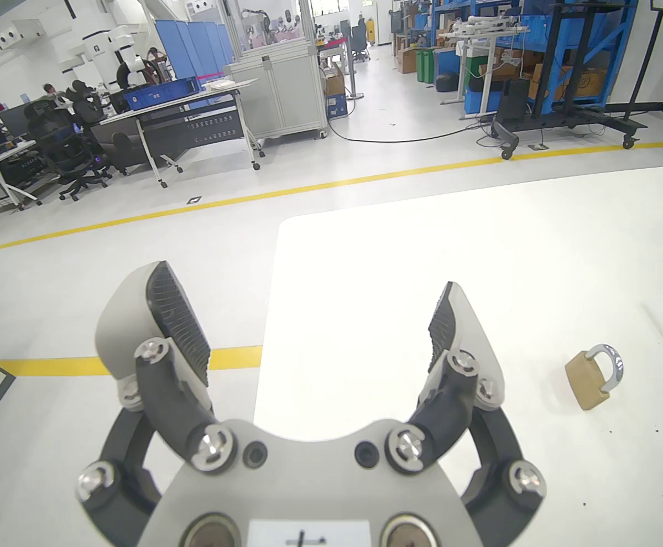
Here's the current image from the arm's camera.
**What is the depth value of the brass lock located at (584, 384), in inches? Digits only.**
9.4

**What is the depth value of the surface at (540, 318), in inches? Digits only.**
12.2

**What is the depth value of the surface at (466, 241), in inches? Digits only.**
16.4

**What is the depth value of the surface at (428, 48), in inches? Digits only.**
161.9

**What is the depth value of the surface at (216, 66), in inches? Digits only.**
175.7

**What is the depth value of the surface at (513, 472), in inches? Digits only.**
2.5

